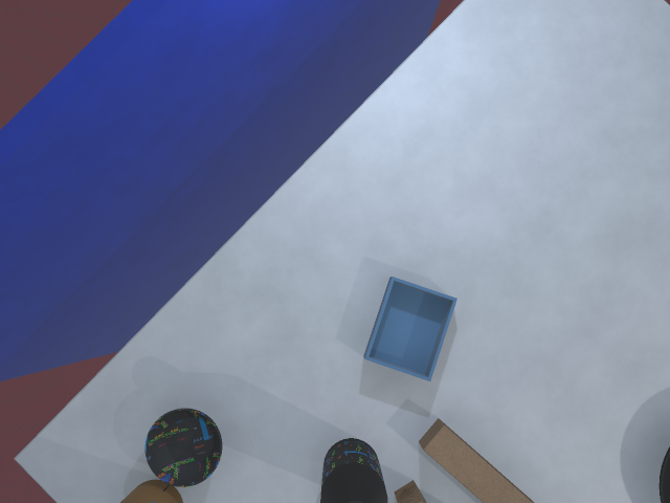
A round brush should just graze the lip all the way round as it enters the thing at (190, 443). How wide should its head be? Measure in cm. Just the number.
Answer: 8.3
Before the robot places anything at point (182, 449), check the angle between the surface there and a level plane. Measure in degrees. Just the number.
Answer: 0
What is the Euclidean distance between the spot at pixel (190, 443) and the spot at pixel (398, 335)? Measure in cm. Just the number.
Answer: 27.3
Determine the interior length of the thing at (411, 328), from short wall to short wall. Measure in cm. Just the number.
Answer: 9.1
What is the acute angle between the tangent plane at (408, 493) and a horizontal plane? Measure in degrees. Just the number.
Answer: 90
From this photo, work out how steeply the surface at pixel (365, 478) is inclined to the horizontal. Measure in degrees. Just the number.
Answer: 62
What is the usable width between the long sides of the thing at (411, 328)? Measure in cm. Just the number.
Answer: 7.1
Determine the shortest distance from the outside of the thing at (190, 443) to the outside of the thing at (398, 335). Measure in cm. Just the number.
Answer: 18.1
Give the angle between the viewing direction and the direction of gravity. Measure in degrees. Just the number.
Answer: 4
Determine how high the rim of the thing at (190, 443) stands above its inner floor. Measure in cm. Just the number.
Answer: 3.1
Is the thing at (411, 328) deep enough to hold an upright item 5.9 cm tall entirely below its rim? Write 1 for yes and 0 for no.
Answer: 0
